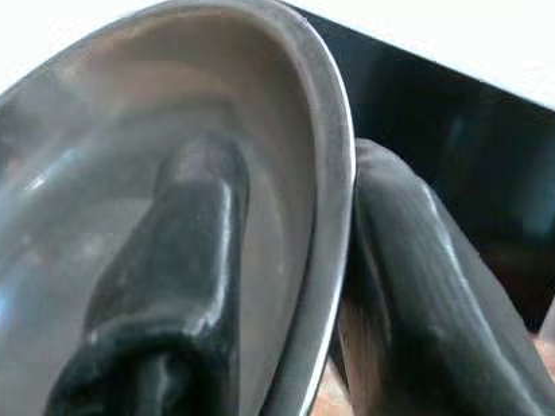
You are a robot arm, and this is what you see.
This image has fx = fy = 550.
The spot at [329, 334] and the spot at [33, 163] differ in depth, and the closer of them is the spot at [329, 334].
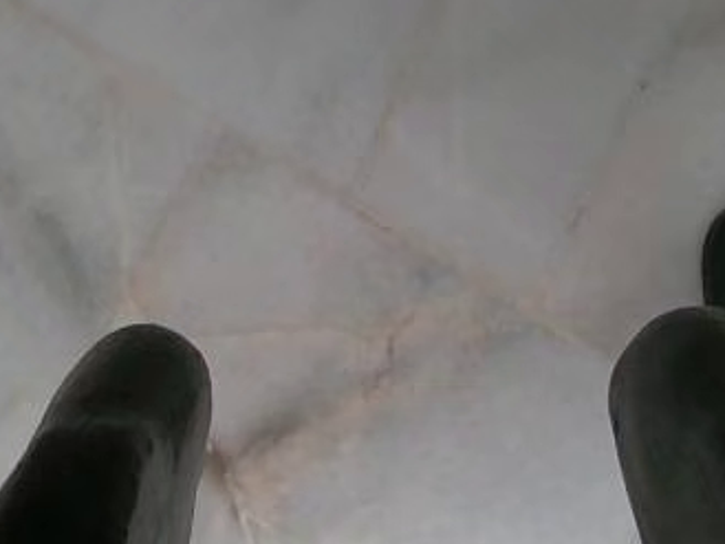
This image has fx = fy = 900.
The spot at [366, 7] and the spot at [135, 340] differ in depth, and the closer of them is the spot at [135, 340].
